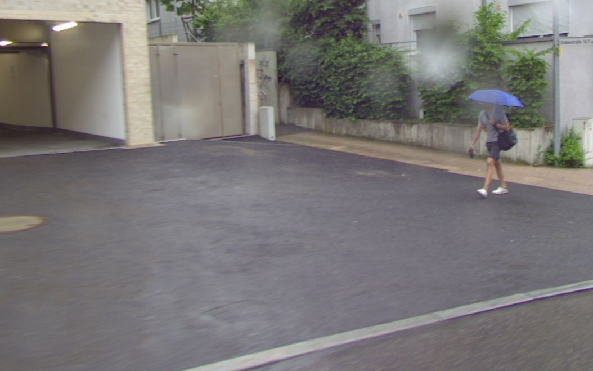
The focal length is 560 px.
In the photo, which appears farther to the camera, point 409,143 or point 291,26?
point 291,26

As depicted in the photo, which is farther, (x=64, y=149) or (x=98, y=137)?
(x=98, y=137)

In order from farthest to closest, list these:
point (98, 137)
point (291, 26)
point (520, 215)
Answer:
point (291, 26)
point (98, 137)
point (520, 215)

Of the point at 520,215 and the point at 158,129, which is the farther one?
the point at 158,129

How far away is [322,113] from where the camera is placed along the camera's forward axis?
18356 mm

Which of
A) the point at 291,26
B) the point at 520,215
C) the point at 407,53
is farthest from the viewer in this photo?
the point at 291,26

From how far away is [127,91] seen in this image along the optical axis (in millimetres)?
12134

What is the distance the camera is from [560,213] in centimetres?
801

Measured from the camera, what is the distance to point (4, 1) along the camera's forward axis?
10.4 m

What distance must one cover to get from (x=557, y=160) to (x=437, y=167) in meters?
3.13

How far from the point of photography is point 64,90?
1521 centimetres

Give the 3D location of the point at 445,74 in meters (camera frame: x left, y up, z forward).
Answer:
(-3.94, 2.80, 14.32)

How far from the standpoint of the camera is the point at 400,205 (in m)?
8.01

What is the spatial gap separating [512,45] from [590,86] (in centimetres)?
239

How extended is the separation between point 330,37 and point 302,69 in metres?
1.41

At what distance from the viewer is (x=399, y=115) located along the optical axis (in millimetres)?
16266

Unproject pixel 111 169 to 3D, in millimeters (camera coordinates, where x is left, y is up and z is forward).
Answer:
(3087, 273, 9541)

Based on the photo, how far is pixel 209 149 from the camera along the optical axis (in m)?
11.9

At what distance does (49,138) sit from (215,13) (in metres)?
10.7

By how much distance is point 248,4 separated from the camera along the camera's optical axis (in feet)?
70.2

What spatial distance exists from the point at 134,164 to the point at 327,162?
3959 millimetres

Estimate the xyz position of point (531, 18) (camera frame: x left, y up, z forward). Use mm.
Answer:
(-6957, 4708, 15773)

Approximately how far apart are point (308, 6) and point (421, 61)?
20.2 ft
